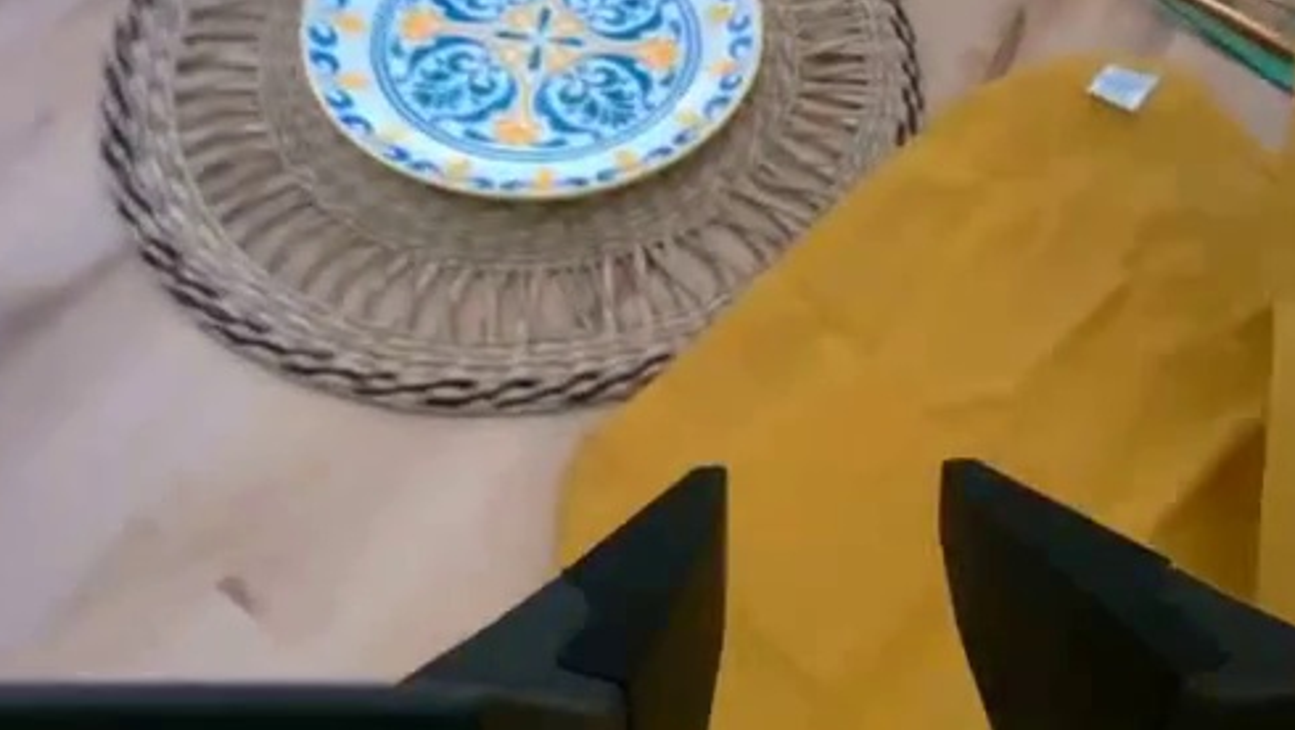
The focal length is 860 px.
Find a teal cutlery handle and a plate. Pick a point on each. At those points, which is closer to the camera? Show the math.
Teal cutlery handle: at (1267, 56), depth ≈ 46.9 cm
Plate: at (532, 22), depth ≈ 40.7 cm
Comparison: 40.7 < 46.9
Closer: plate
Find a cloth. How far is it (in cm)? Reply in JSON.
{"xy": [1119, 305], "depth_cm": 37.8}
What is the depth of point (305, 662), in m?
0.28
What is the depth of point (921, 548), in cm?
31.9
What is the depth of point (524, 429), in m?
0.33
